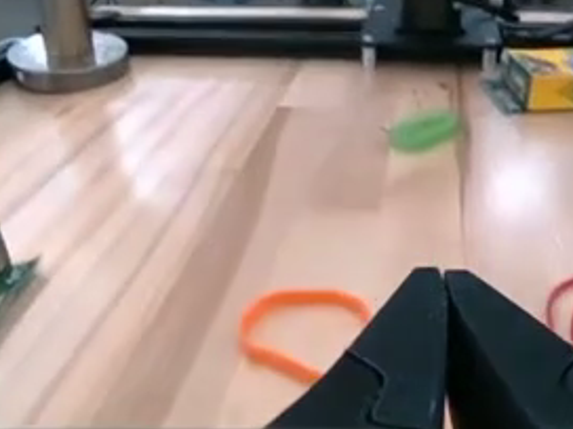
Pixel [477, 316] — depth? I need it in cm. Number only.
8.5
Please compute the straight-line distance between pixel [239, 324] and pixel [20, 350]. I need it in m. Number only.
0.092
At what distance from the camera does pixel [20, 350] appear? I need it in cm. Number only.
31.0
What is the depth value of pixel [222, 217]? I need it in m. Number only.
0.393
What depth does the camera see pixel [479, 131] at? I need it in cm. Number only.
46.8
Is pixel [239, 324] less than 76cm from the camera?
yes
